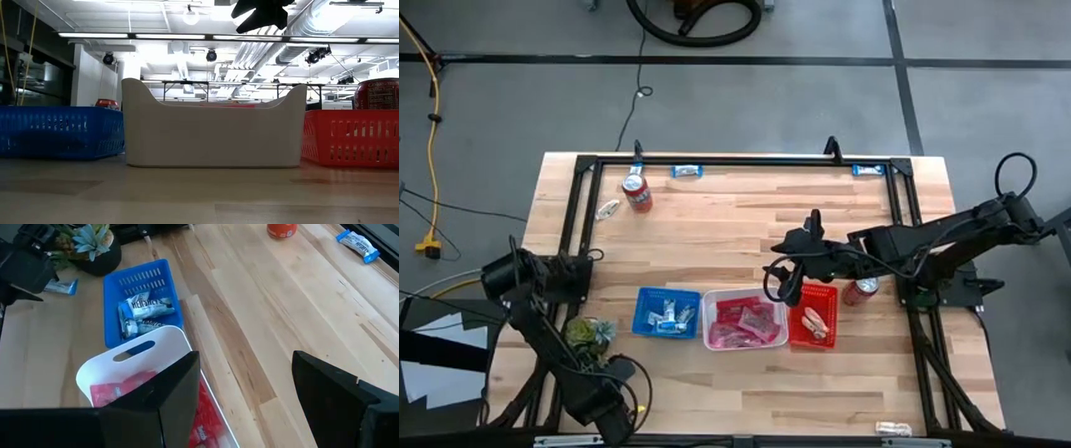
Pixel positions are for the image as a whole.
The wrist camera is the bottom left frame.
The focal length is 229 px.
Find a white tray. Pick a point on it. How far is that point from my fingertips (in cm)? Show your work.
Where the fingertips would meet: at (250, 360), depth ≈ 10.9 cm
White tray: at (135, 360), depth ≈ 31.9 cm
Ahead = object depth - fingertip depth = 31.9 - 10.9 = 21.0 cm
Right of the fingertips ≈ -13.9 cm
Down from the fingertips ≈ 3.6 cm
Distance = √(ahead² + right² + down²) = √(21.0² + (-13.9)² + 3.6²) = 25.4 cm
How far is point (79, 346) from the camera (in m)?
0.389
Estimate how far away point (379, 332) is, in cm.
36.4
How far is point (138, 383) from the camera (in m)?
0.327
